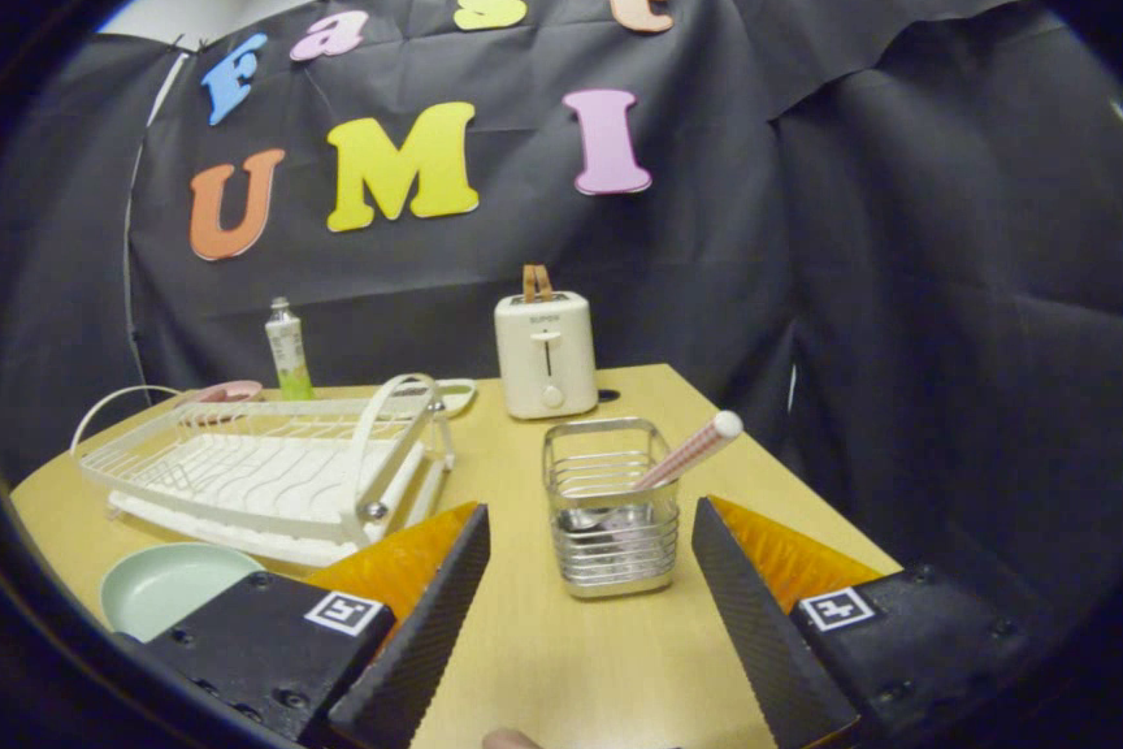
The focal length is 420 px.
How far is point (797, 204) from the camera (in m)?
0.804
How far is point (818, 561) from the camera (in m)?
0.089
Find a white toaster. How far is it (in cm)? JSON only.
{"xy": [543, 329], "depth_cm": 51.4}
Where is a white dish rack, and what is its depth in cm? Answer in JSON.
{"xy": [277, 479], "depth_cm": 31.9}
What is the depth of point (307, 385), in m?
0.591
